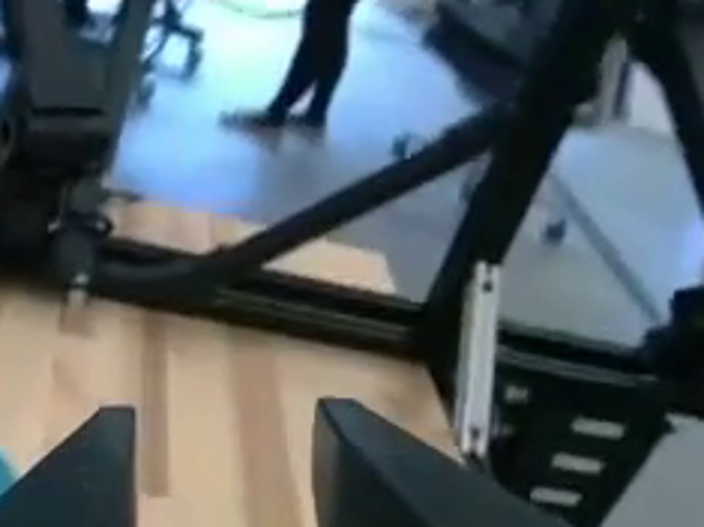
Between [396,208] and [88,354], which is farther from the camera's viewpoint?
[396,208]

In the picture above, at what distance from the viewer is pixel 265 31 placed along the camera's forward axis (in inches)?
184.47

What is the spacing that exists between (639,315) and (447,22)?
1.151 meters

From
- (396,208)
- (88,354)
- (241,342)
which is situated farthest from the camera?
(396,208)

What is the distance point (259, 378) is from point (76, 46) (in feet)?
0.974

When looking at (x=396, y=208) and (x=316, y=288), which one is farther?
(x=396, y=208)

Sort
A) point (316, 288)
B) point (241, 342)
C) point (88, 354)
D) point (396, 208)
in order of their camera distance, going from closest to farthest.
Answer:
point (88, 354) < point (241, 342) < point (316, 288) < point (396, 208)

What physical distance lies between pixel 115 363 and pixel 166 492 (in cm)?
13.3

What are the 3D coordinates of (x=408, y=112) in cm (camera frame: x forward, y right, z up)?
(432.1, 21.5, 64.7)

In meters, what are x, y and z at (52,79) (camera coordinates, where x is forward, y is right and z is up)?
(0.707, -0.226, 0.140)

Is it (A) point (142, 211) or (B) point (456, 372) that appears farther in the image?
(A) point (142, 211)

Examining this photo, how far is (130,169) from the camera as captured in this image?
294.1 centimetres

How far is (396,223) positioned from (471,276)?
246.0 centimetres

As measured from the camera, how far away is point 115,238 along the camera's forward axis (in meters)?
0.841

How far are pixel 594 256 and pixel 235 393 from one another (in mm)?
3074

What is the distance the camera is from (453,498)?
0.275 feet

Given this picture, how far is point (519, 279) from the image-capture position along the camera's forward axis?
10.673 feet

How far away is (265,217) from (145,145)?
1.624 ft

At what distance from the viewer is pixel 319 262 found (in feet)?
3.156

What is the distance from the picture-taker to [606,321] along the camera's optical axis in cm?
322.0

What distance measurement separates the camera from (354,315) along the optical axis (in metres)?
0.874

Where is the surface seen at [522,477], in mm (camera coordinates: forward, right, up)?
(952, 150, -199)

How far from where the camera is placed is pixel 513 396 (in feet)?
3.001
